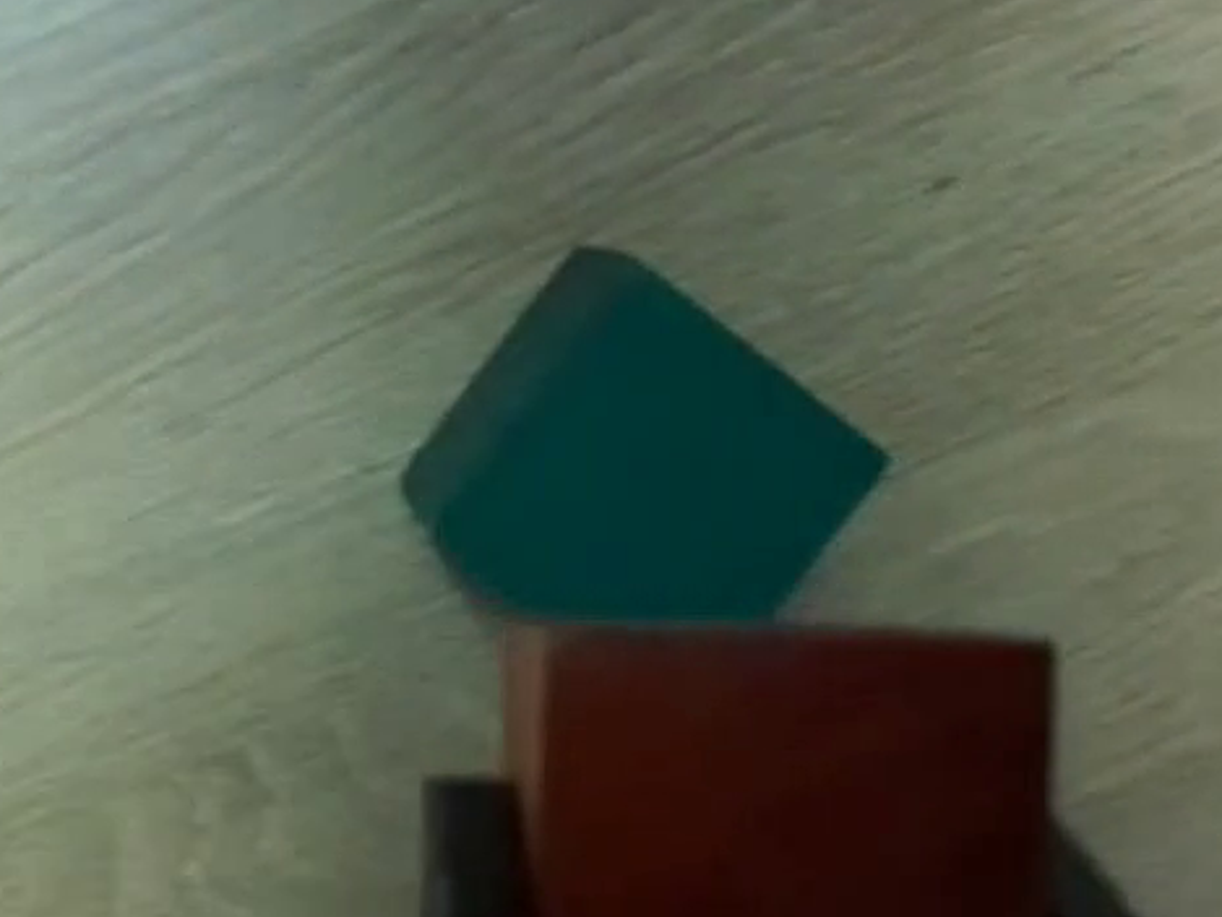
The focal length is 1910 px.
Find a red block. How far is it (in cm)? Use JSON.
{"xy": [782, 777], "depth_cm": 14.6}
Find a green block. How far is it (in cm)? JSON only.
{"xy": [642, 478], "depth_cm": 27.0}
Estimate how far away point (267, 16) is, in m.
0.30
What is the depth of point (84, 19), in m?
0.30
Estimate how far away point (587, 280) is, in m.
0.28
